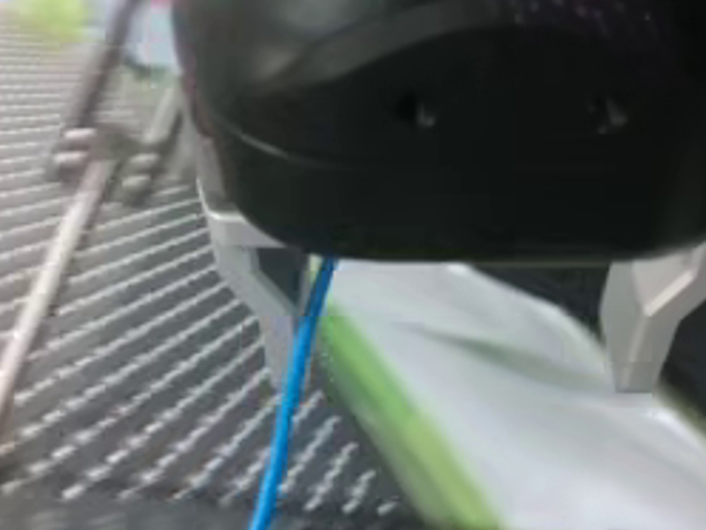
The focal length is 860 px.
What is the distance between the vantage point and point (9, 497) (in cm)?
27.9

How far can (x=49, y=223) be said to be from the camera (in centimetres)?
47.1

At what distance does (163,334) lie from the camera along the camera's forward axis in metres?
0.420

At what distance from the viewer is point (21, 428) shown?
0.311m

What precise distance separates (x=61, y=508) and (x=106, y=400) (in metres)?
0.070

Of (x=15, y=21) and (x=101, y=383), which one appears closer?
(x=101, y=383)

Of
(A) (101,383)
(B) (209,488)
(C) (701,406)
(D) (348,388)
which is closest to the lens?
(B) (209,488)

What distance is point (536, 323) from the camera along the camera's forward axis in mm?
805

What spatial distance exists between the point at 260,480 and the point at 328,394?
101mm

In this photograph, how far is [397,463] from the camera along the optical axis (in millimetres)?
417

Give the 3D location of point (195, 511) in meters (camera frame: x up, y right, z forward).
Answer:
(-0.090, -0.058, 0.314)

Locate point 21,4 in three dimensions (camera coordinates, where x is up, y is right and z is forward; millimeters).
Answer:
(248, -316, 867)

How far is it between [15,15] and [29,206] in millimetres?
424

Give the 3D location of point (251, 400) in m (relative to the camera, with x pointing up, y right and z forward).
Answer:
(-0.063, -0.047, 0.405)

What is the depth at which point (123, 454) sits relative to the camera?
32.4cm

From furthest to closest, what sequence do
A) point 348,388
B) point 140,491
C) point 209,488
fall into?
point 348,388 > point 209,488 > point 140,491

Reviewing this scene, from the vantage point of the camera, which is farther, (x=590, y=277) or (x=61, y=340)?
(x=590, y=277)

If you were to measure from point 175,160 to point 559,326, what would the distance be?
15.79 inches

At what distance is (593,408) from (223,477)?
38.8 cm

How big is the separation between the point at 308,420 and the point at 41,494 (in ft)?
0.497

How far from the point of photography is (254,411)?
1.305ft

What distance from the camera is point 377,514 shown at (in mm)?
369
